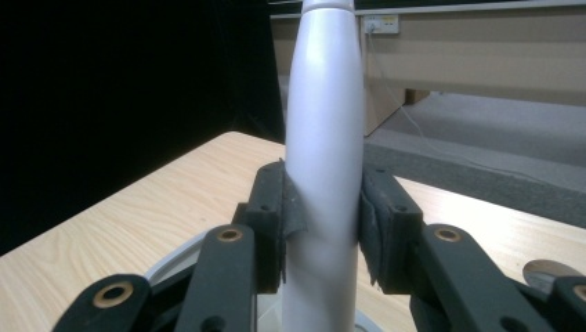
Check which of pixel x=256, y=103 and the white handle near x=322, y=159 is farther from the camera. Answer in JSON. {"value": "pixel x=256, y=103"}
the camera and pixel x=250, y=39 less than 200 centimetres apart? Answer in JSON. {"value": true}
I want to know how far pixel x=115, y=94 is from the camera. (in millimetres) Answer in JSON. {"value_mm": 762}
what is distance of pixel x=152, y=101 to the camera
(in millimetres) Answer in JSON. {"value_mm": 842}
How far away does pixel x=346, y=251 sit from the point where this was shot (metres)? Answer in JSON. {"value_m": 0.089}
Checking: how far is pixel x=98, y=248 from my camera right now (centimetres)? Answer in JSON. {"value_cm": 37.3}
